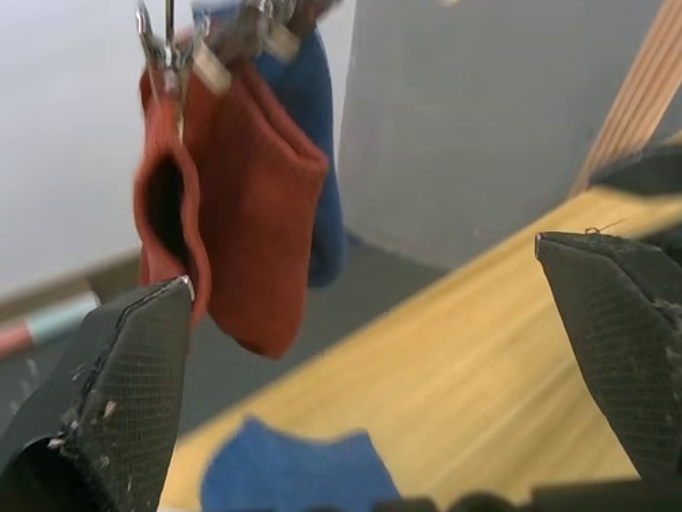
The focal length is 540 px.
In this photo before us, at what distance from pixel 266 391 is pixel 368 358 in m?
0.07

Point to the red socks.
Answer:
(244, 191)

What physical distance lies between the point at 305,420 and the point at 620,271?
0.26m

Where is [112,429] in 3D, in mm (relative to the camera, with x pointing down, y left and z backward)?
(22, 29, -68)

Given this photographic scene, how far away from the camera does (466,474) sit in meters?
0.31

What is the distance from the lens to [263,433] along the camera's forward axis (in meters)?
0.30

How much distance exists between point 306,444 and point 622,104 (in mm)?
455

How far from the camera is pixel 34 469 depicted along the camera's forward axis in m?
0.06

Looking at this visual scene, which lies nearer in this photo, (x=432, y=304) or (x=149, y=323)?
(x=149, y=323)

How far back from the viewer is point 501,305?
0.40 meters

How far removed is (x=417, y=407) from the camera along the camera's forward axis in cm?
33.1

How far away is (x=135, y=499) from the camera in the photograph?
73 millimetres

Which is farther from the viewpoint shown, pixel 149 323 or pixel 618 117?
pixel 618 117

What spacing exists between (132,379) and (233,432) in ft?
0.78

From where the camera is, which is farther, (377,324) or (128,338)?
(377,324)

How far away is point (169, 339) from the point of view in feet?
0.31

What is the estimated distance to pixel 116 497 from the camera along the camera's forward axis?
6.8cm

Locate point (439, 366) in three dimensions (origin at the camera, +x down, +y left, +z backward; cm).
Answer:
(7.2, -6.4, -35.5)
